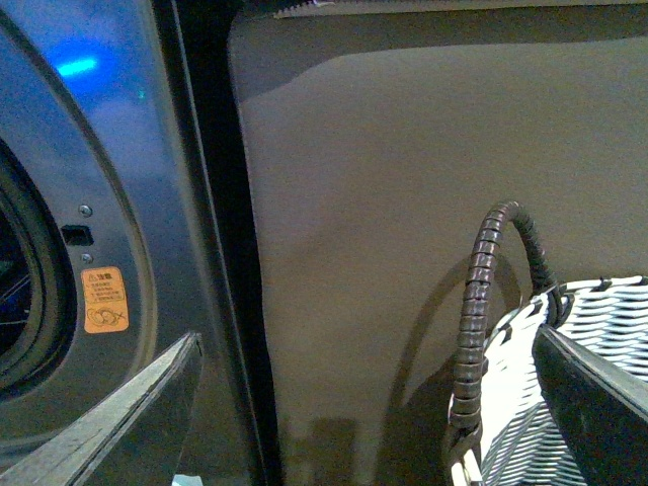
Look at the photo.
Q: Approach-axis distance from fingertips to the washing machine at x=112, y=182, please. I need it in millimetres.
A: The approach depth from the fingertips to the washing machine at x=112, y=182 is about 171 millimetres.
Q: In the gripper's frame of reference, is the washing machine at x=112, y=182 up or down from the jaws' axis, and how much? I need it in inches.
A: The gripper's vertical error to the washing machine at x=112, y=182, expressed in its own frame, is 0.9 inches down.
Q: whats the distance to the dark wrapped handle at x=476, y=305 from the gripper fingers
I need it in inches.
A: From the fingertips, the distance to the dark wrapped handle at x=476, y=305 comes to 3.8 inches.
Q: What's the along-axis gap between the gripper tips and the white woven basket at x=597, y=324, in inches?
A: The along-axis distance from the fingertips to the white woven basket at x=597, y=324 works out to 6.6 inches.
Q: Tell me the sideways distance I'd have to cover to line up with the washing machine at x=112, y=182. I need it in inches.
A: The side offset from the fingertips to the washing machine at x=112, y=182 works out to 5.8 inches to the left.
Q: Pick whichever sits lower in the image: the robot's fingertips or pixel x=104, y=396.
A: In the image, pixel x=104, y=396 appears lower than the robot's fingertips.
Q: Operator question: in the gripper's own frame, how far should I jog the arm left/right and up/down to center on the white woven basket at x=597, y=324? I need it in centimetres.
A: In the end effector's frame, pointing the fingers straight at the white woven basket at x=597, y=324 calls for a shift of 20.7 centimetres to the right and 14.0 centimetres down.
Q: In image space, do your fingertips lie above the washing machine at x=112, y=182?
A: No.
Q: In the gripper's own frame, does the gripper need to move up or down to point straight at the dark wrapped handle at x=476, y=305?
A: For pointing at the dark wrapped handle at x=476, y=305, the required vertical shift in the tool frame is down.
